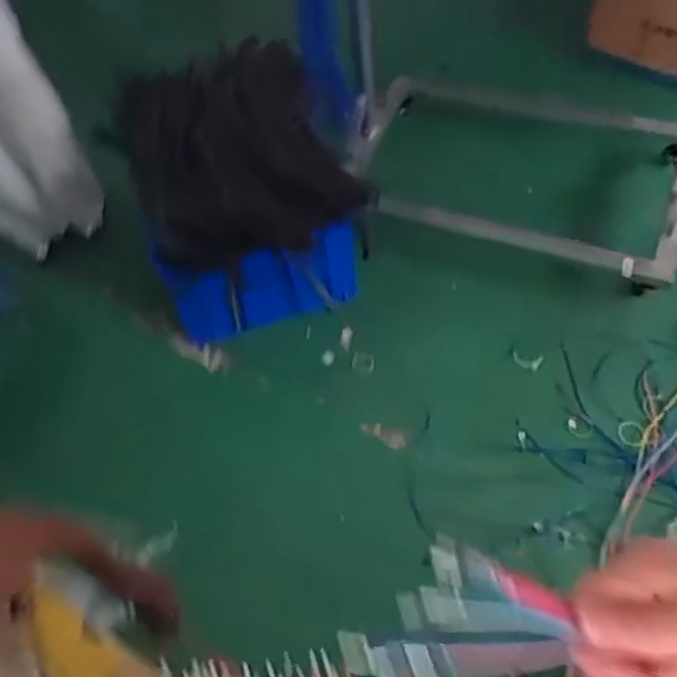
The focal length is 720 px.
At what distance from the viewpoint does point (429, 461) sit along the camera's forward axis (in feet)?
4.590

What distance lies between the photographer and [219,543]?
1.288 meters

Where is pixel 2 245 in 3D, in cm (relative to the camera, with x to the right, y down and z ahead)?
(-83.3, -23.0, 177.4)

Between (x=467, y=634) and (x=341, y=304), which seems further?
(x=341, y=304)

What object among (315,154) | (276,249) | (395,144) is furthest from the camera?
(395,144)

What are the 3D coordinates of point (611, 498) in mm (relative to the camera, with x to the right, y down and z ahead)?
(513, 300, 1344)

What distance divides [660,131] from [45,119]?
1.563 m

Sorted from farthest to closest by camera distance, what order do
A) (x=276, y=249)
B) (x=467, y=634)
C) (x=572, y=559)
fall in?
(x=276, y=249) > (x=572, y=559) > (x=467, y=634)

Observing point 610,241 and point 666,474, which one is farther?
point 610,241

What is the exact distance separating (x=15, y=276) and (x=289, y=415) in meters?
0.695

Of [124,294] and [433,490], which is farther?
[124,294]

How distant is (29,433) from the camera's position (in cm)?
124.0

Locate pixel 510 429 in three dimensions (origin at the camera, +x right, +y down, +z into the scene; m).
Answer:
(0.353, 0.186, 1.467)

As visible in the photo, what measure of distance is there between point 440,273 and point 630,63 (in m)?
0.978

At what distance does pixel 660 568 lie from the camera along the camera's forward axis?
300 millimetres

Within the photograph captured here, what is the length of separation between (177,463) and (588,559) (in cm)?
75.9

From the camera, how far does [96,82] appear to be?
1.569 m

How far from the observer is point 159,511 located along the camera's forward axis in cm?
129.9

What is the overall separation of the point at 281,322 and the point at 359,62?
70.0 centimetres

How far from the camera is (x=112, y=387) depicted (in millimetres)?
1297

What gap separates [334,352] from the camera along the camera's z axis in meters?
1.605

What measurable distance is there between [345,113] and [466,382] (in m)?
0.777

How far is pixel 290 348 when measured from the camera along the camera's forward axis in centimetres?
164.0
